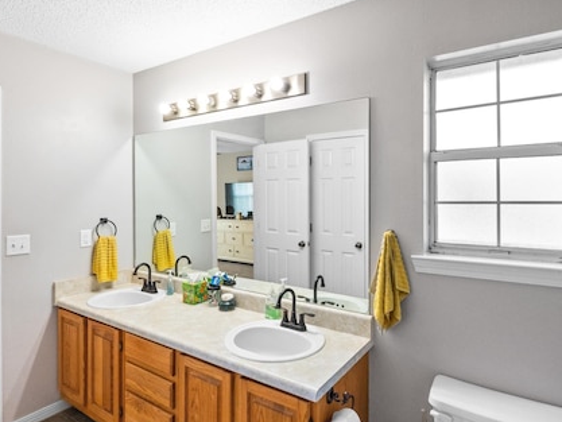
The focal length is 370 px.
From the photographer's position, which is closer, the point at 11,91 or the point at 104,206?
the point at 11,91

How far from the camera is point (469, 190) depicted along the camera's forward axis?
1.65m

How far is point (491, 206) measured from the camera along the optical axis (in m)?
1.61

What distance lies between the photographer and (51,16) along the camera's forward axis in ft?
6.49

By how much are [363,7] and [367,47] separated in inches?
8.0

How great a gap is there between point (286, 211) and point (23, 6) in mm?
1727

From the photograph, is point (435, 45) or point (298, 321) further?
point (298, 321)

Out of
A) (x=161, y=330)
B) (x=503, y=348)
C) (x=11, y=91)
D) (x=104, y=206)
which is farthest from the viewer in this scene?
(x=104, y=206)

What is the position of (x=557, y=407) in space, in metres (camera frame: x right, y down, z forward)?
(1.03, 0.73, 1.37)

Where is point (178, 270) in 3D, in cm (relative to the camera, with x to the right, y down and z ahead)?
(-74, 42, 270)

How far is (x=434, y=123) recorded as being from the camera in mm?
1694

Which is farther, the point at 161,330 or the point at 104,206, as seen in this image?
the point at 104,206

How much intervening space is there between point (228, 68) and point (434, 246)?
162 cm

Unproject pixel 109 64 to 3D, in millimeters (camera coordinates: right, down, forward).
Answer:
(-1250, -1081, 2662)

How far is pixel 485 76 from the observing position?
1601mm

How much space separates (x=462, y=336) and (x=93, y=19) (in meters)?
2.45

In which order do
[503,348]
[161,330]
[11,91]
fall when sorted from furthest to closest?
[11,91]
[161,330]
[503,348]

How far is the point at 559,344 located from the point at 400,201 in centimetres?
80

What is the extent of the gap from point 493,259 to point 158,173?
229 cm

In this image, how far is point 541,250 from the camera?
1463mm

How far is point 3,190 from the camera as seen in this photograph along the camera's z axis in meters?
2.23

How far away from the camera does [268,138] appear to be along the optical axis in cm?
211

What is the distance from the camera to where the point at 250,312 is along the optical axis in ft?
7.21
